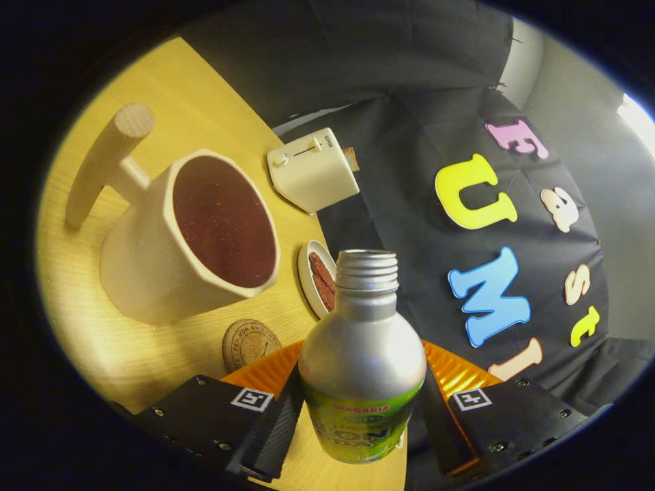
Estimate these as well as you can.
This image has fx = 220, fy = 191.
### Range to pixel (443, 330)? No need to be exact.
0.60 m

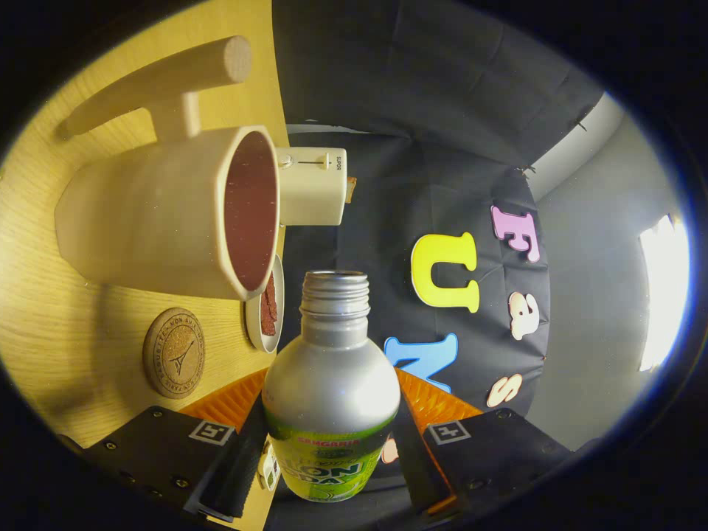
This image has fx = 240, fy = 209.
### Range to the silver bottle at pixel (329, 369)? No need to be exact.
0.09 m

